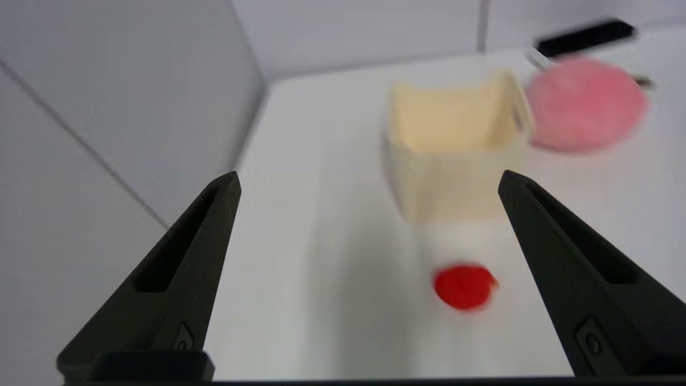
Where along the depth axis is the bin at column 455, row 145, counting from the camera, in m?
0.39 m
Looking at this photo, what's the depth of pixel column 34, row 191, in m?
0.27 m
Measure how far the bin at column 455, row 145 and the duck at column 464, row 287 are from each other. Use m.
0.16 m
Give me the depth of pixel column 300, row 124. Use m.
0.56 m
